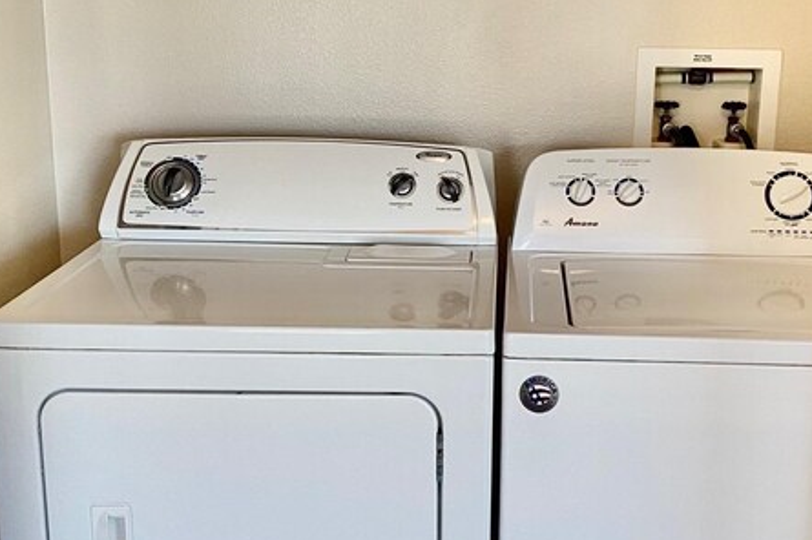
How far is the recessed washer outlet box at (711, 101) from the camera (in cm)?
243.6
